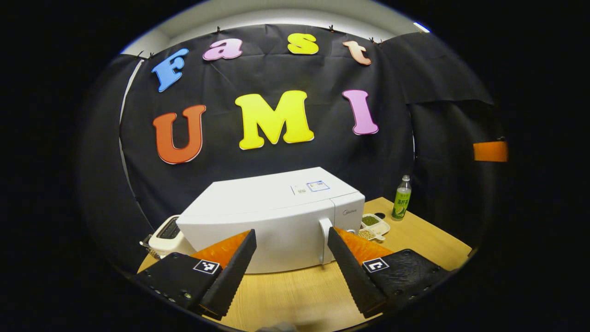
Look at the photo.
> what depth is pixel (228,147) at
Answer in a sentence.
Measured from the camera, pixel (228,147) is 57.9 centimetres away.
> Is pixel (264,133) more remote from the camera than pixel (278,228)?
Yes.
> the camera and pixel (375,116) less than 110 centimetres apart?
Yes.
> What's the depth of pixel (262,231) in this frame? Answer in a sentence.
Pixel (262,231) appears at a camera distance of 22.5 centimetres.
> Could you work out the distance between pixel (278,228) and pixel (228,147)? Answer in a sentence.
Measured point to point, pixel (278,228) and pixel (228,147) are 48.1 centimetres apart.
